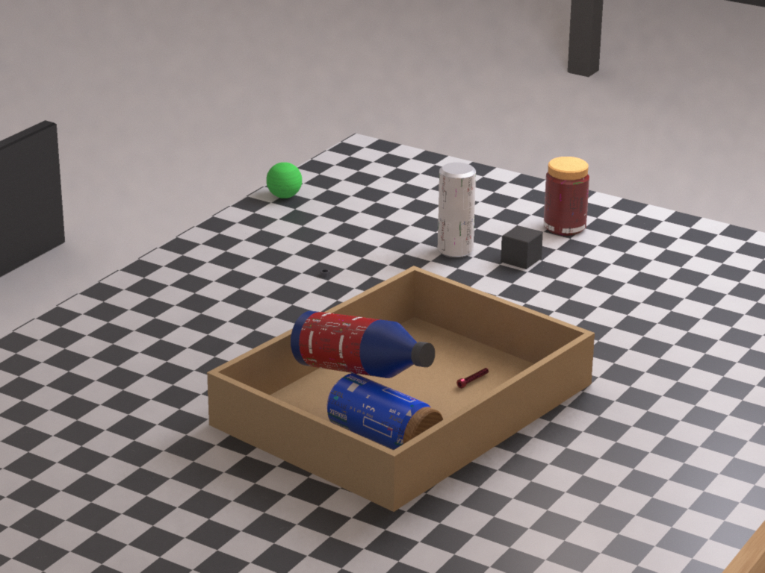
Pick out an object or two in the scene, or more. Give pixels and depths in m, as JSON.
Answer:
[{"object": "bottle", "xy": [357, 345], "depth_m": 2.324}]

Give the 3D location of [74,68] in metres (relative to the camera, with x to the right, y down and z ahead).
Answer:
(-0.858, -0.608, 5.340)

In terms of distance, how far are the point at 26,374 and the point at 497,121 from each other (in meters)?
2.670

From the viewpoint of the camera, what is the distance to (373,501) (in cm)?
223.5

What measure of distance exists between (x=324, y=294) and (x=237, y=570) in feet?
2.241

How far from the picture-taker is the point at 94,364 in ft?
8.292

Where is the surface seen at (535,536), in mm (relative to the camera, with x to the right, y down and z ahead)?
(173, 283, 2175)

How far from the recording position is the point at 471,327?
2.586 meters

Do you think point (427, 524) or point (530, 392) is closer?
point (427, 524)

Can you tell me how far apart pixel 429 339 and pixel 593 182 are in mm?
2130

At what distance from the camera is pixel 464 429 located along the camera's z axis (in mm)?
2283

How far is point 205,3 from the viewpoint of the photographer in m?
5.866

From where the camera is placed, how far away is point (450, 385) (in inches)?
97.60

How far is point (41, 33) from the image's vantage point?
18.367 ft

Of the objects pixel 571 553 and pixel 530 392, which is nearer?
pixel 571 553

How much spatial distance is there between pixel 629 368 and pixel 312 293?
0.476 meters

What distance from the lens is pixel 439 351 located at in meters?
2.562

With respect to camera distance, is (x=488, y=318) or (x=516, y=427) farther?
(x=488, y=318)
